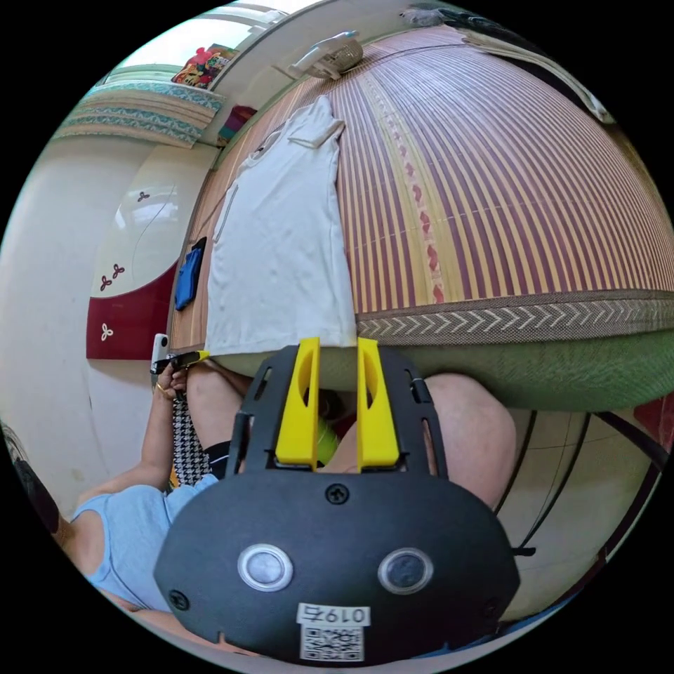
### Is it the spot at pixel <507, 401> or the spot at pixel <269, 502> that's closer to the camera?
the spot at pixel <269, 502>

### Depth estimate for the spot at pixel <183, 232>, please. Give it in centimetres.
107.0 cm

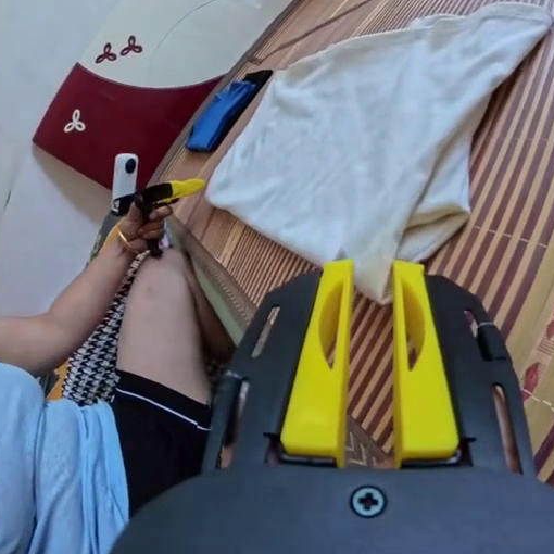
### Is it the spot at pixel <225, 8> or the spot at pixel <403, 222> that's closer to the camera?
the spot at pixel <403, 222>

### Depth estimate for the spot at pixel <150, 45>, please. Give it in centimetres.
115.9 cm

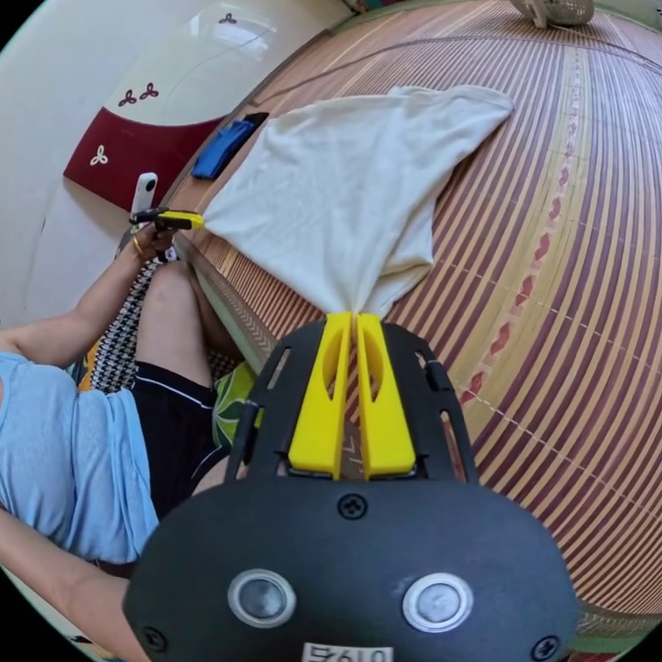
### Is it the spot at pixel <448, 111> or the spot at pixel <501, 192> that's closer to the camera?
the spot at pixel <501, 192>

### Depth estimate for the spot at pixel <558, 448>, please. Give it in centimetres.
12.7 cm

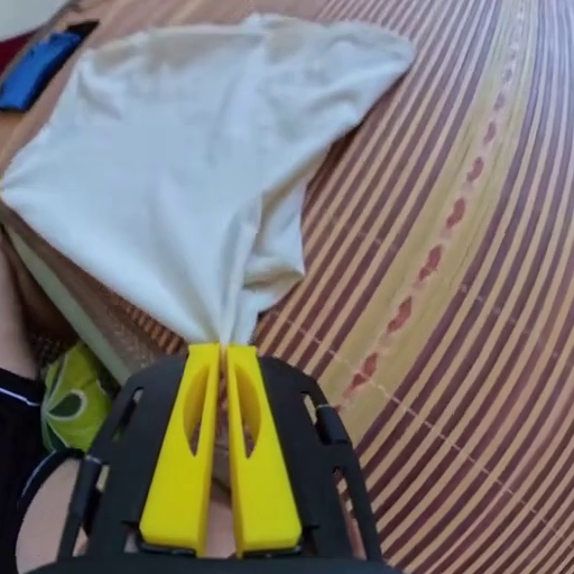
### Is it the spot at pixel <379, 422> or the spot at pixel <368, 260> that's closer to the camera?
the spot at pixel <379, 422>

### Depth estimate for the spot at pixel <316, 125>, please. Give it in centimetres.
29.9 cm

